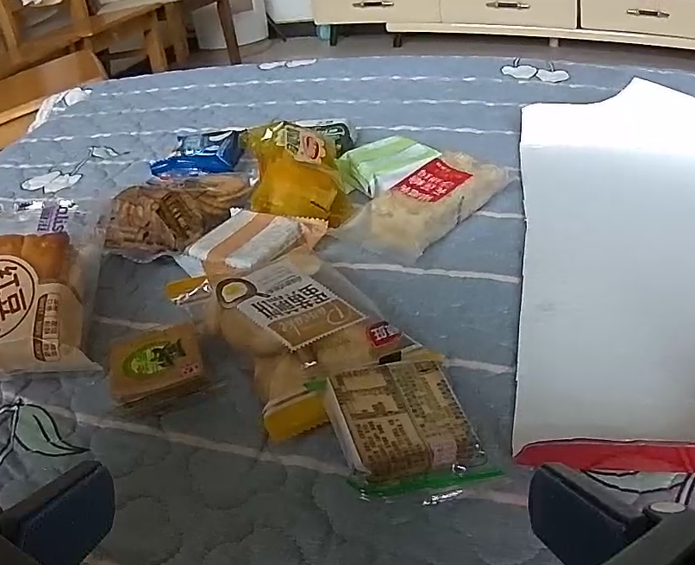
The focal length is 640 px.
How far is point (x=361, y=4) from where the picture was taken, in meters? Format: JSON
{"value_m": 2.435}
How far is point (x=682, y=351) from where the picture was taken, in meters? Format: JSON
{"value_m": 0.211}
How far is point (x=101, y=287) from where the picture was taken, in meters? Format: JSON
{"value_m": 0.288}
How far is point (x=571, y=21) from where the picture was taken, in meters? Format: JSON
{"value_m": 2.137}
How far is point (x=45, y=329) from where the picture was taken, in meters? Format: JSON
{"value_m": 0.234}
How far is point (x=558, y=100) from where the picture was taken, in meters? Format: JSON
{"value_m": 0.439}
